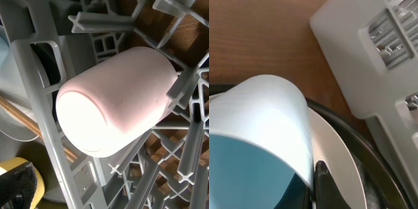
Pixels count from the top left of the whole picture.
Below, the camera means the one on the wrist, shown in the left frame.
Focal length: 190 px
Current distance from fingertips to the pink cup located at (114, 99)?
42 mm
